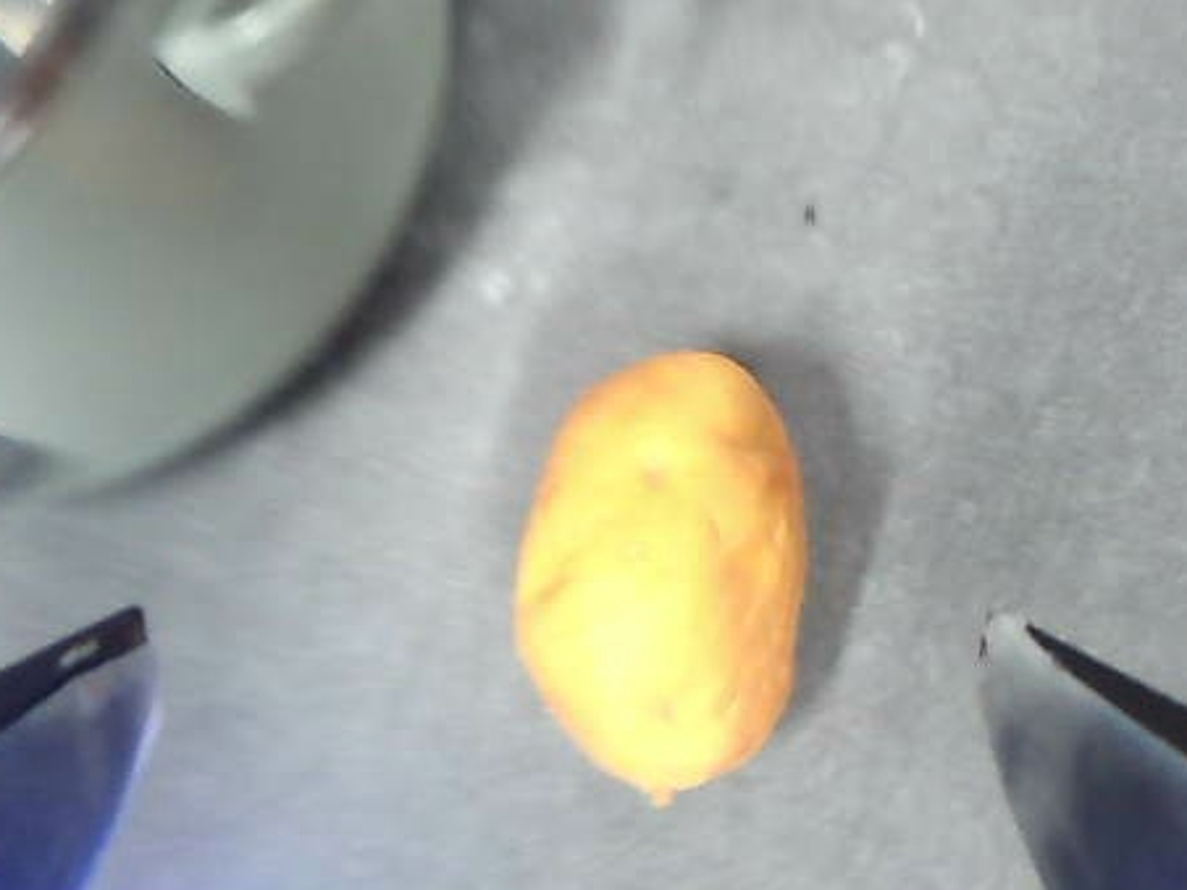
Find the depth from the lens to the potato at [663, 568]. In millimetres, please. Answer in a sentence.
Looking through the camera, the potato at [663, 568] is about 235 mm away.
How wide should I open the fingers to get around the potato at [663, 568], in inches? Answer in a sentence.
Measured across, the potato at [663, 568] comes to 2.4 in.
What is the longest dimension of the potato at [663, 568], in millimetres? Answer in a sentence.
Measured end to end, the potato at [663, 568] is approximately 94 mm.
